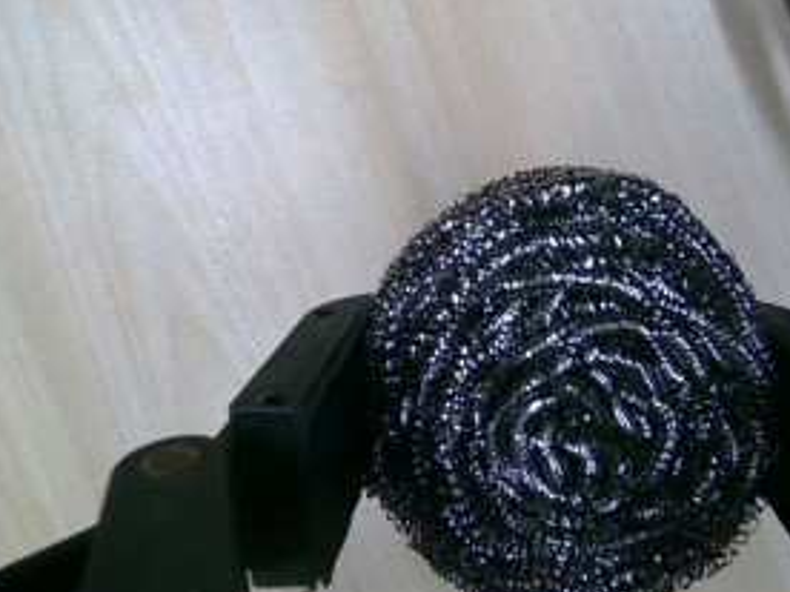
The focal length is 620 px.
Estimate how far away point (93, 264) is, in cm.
14.9
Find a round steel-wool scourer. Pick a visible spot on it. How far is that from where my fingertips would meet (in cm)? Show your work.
Where the fingertips would meet: pixel (540, 327), depth ~ 11.2 cm
Round steel-wool scourer: pixel (571, 364), depth ~ 7.2 cm
Forward = object depth - fingertip depth = 7.2 - 11.2 = -4.0 cm
Right of the fingertips ~ 0.0 cm
Down from the fingertips ~ 0.2 cm
Straight-line distance = sqrt(forward**2 + right**2 + down**2) = sqrt((-4.0)**2 + 0.0**2 + 0.2**2) = 4.0 cm
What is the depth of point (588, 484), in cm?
7.4
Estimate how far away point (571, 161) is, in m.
0.150
